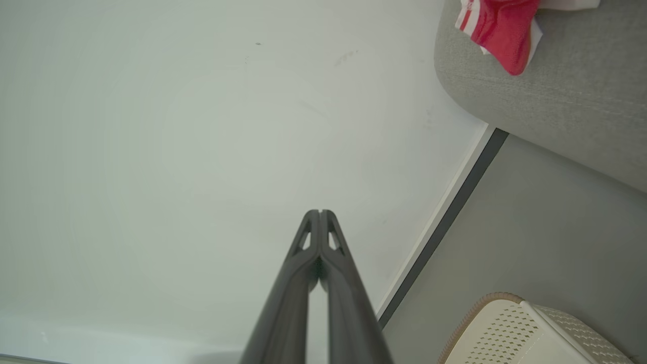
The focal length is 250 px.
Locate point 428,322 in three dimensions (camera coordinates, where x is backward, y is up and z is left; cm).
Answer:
(-70.8, -40.7, -30.9)

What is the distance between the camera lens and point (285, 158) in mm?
546

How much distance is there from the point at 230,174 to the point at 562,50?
525mm

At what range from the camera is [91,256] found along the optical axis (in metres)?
0.56

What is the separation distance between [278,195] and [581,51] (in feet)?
1.68

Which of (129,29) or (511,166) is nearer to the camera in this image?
(129,29)

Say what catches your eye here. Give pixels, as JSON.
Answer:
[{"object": "seat", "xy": [556, 101]}, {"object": "clothing", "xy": [500, 25]}]

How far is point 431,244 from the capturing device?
2.357ft

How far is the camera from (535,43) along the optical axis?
0.19 metres

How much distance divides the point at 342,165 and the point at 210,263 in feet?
1.32

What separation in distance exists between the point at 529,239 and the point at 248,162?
0.59 metres

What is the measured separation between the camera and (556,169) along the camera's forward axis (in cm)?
45.3

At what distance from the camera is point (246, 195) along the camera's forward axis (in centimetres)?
55.7

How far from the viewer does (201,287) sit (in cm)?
63.5

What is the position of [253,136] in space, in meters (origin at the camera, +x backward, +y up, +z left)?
(-0.513, 0.093, 0.141)

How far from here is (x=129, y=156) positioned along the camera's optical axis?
18.88 inches

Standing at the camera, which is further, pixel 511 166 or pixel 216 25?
pixel 511 166
